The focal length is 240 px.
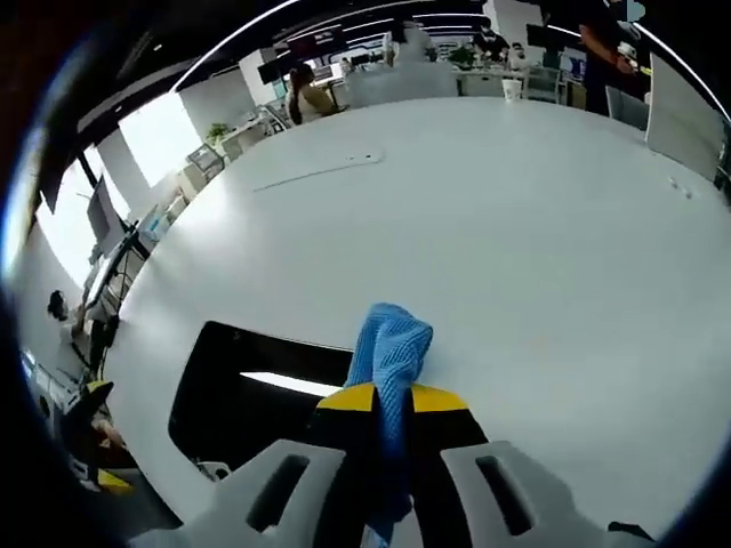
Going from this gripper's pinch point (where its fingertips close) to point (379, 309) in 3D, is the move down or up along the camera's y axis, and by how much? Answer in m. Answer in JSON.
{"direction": "up", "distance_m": 0.036}

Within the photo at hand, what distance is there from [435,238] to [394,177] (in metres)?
0.154

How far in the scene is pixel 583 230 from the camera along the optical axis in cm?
20.0

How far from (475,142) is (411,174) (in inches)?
7.13

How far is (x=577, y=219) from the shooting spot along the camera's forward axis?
21.2cm

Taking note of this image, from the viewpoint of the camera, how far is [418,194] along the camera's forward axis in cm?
29.6

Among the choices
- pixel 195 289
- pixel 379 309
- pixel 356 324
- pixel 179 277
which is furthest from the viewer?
pixel 179 277

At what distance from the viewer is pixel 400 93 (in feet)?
2.485

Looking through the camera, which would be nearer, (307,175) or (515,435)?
(515,435)

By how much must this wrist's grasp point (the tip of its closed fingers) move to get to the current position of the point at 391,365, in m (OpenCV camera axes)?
(-0.006, -0.015, -0.024)

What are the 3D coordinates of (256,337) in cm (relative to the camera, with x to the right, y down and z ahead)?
(-11.7, 5.7, 20.4)

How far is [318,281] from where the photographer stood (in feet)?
0.779

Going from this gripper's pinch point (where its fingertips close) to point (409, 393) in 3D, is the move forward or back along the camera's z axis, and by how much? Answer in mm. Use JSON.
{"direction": "back", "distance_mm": 34}

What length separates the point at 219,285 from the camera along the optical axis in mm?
278

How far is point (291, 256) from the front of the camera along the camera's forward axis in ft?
0.901

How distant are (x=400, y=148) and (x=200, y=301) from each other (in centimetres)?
43.2

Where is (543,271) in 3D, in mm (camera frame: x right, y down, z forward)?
(151, -6, 184)

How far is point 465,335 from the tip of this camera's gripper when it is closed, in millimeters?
69

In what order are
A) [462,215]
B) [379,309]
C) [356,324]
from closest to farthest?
[379,309] < [356,324] < [462,215]

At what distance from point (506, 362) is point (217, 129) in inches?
197.50

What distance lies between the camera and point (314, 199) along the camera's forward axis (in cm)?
35.3

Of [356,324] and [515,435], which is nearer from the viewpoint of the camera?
[515,435]

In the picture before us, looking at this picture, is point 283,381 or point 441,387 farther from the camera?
point 283,381

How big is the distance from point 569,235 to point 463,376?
0.196 metres

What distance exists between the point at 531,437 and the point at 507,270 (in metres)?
0.143

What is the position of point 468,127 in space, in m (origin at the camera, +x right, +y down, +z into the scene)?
(0.209, -0.350, 0.451)

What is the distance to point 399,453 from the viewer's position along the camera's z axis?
0.241 ft
